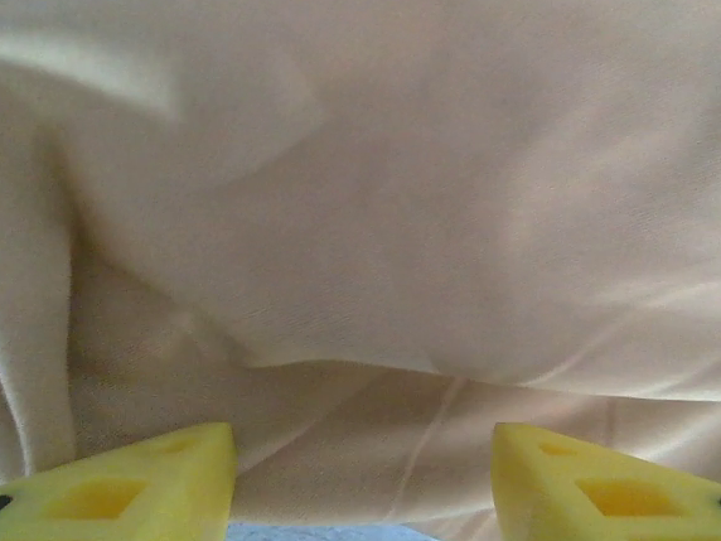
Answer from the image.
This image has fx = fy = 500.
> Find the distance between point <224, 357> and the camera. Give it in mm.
96 mm
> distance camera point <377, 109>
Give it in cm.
8.7 cm
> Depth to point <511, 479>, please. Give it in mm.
83 mm
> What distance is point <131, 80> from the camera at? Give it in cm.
8.0 cm
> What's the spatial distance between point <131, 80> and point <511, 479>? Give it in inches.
3.6 in
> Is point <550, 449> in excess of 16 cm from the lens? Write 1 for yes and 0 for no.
0
